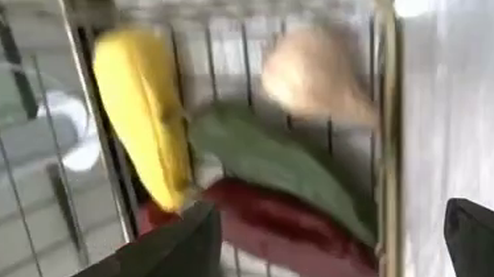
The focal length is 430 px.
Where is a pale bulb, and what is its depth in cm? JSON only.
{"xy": [313, 71], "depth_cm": 21.2}
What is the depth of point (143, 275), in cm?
6.6
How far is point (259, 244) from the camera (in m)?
0.26
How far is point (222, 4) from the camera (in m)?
0.26
